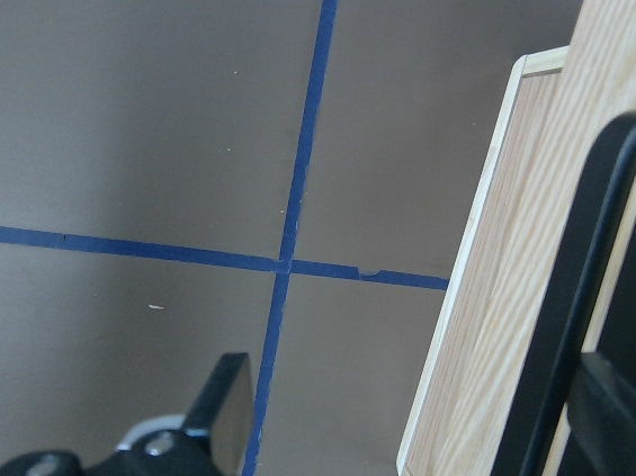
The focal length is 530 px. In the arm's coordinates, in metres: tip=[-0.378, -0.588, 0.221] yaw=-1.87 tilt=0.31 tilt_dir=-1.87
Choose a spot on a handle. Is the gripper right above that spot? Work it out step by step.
Handle: pixel (587, 308)
Where the gripper would land: (297, 235)
Gap right in the image ≈ 0.036 m
Gap up in the image ≈ 0.027 m (as if seen from straight overhead; perspective puts the point's pixel below the landing spot)
Image right, in the arm's axes = (cos(yaw), sin(yaw)) = (cos(-1.87), sin(-1.87)) = (-0.295, -0.956)
Image up, in the arm's axes = (-sin(yaw), cos(yaw)) = (0.956, -0.295)
Move = gap right × image right + gap up × image up = 0.036 × (-0.295, -0.956) + 0.027 × (0.956, -0.295) = (0.015, -0.042) m
Goal = tip + move = (-0.378, -0.588) + (0.015, -0.042) = (-0.363, -0.630) m
Length of the move = √(0.015² + (-0.042)²) = 0.045 m
Lined up (within 0.02 m)? 0.045 ≥ 0.02, so no
